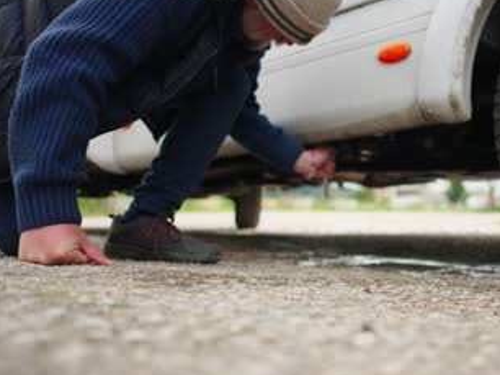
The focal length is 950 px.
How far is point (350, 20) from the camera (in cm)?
226.4
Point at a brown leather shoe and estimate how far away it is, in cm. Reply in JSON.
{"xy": [157, 241], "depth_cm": 226.3}
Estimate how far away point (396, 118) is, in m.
2.191
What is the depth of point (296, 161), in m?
2.429
